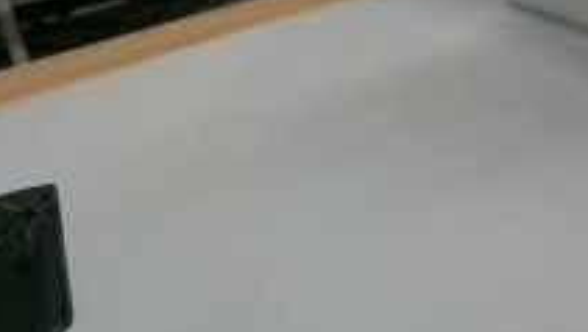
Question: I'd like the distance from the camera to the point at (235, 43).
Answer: Looks like 436 mm.

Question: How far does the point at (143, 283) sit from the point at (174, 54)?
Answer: Roughly 217 mm in a straight line.

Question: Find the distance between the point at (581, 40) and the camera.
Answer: Estimated at 416 mm.

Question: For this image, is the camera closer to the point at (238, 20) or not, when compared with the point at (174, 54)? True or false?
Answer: false

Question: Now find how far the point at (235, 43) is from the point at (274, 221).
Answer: They're about 197 mm apart.

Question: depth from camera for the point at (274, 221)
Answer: 277 mm, roughly.

